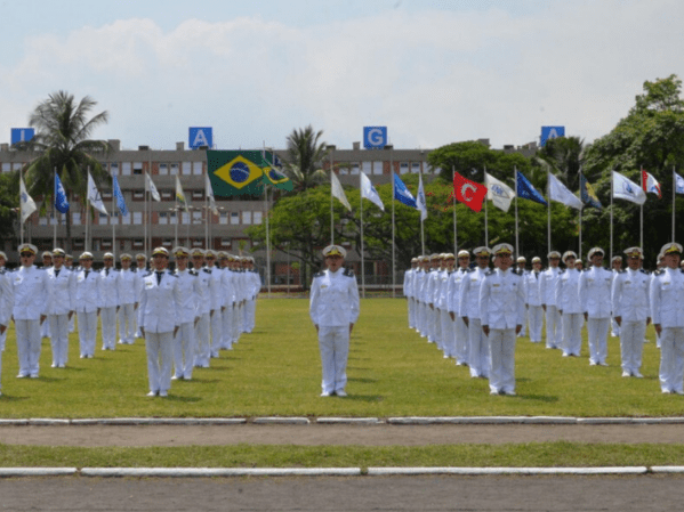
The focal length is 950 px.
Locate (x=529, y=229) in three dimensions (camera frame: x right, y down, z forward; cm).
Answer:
(1444, -203, 7303)

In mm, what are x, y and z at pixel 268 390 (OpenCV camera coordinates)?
(-1215, 2241, 15741)

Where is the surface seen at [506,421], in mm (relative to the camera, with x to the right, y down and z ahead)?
(2151, 2166, 12388)

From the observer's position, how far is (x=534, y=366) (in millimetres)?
19946

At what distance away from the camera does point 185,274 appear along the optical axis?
1739 cm

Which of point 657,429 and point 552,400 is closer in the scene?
point 657,429

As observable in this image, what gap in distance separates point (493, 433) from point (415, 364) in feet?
30.1

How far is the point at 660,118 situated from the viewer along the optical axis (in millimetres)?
63189

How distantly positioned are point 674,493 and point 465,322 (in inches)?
363

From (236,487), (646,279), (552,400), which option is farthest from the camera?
(646,279)

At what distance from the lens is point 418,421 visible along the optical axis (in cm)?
1240

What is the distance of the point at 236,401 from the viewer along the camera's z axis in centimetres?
1432

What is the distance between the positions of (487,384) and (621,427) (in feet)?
15.2

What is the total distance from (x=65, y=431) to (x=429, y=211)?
204ft

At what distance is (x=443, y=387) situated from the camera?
16301 mm

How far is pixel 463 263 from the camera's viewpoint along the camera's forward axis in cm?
1944

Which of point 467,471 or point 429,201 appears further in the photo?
point 429,201

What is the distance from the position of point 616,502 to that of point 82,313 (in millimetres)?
16822

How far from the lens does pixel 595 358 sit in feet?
67.2

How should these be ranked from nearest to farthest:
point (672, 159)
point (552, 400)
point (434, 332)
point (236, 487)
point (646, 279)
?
point (236, 487) < point (552, 400) < point (646, 279) < point (434, 332) < point (672, 159)

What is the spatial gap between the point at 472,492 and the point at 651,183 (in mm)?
33116

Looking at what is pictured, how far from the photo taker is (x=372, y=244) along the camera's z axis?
7525cm

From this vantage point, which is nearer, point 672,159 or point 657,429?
point 657,429
